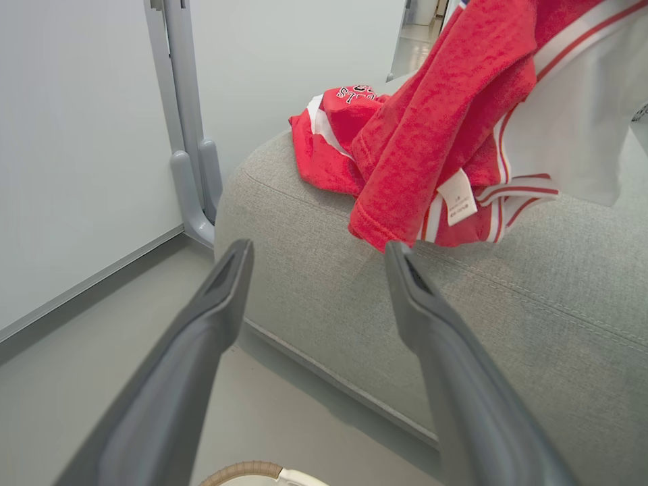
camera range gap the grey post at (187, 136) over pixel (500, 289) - 32 cm
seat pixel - (551, 324)
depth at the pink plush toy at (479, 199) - not in view
